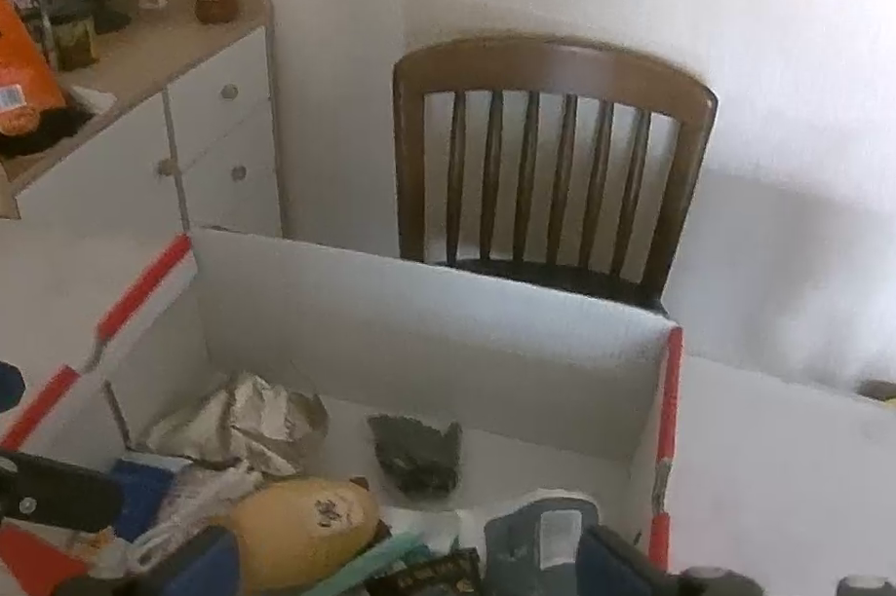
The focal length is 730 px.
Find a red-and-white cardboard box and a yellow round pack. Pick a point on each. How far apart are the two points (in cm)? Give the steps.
Red-and-white cardboard box: pixel (428, 328), depth ≈ 39.2 cm
Yellow round pack: pixel (311, 518), depth ≈ 30.9 cm
Difference across the image ≈ 10.1 cm
Depth difference = 39.2 - 30.9 = 8.3 cm
Straight-line distance = √(difference across the image² + depth difference²) = √(10.1² + 8.3²) = 13.1 cm
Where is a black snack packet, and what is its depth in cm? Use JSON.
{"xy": [438, 591], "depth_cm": 28.9}
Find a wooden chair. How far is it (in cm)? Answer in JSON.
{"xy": [555, 153], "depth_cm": 102.9}
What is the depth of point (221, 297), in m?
0.420
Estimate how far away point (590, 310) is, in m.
0.353
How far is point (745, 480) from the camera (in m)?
0.405
